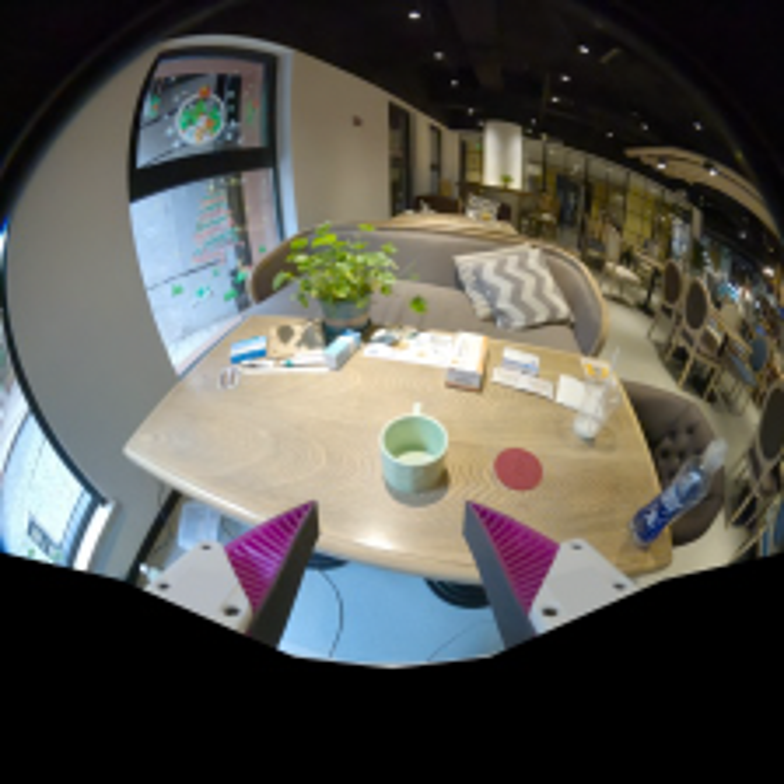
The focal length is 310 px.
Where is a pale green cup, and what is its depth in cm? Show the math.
Position in the image: (414, 446)
Edge pixels: (414, 407), (414, 491)
Apparent size = 491 - 407 = 84 px
Actual size ≈ 13.0 cm
Distance from the camera = focal length * actual size / apparent size = 310 * 13.0 / 84 = 48.0 cm
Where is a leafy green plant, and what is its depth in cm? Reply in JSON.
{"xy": [334, 271], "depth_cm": 68.3}
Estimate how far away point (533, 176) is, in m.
4.365
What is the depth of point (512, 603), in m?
0.071
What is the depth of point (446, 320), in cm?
134.1
